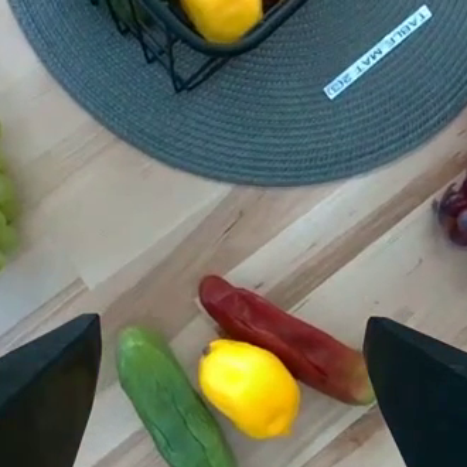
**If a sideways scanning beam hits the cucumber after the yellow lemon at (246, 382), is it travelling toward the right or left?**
left

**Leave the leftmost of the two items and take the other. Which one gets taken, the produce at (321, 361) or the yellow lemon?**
the produce

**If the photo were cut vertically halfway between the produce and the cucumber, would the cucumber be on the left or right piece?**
left

